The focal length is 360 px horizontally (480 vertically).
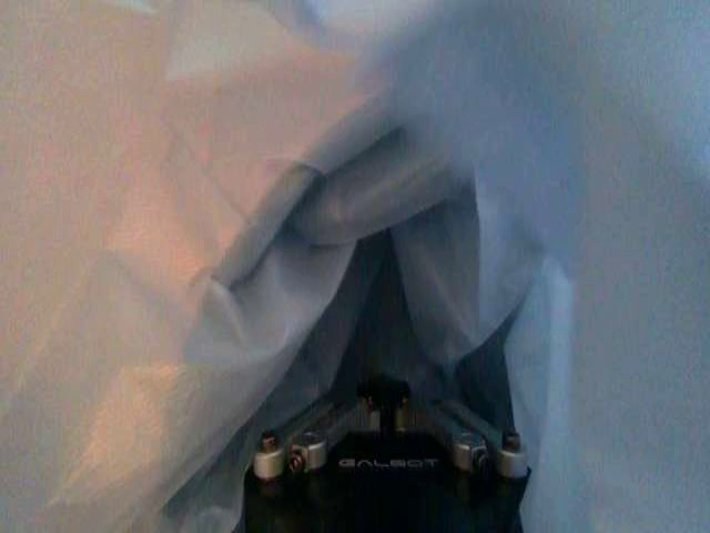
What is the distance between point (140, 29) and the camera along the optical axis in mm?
277

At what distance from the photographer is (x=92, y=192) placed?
270 mm

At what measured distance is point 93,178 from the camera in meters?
0.271

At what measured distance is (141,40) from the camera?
275mm
